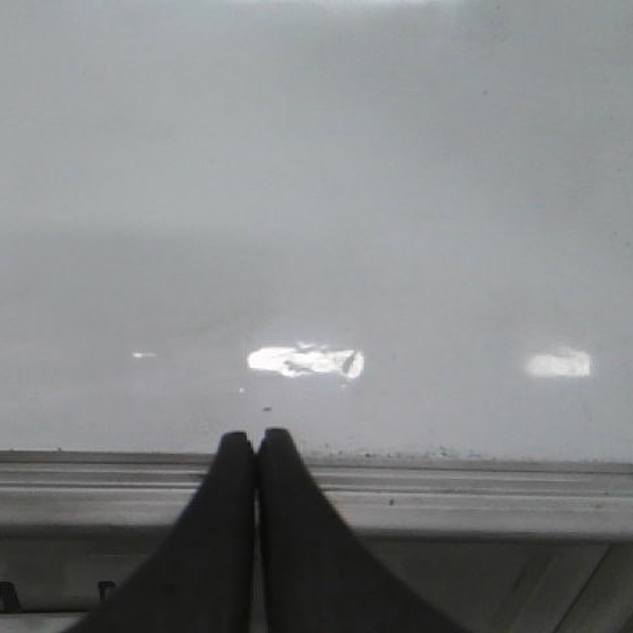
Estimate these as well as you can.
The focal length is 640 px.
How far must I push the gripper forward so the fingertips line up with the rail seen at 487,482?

0.043 m

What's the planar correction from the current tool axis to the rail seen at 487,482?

right 0.060 m, down 0.032 m

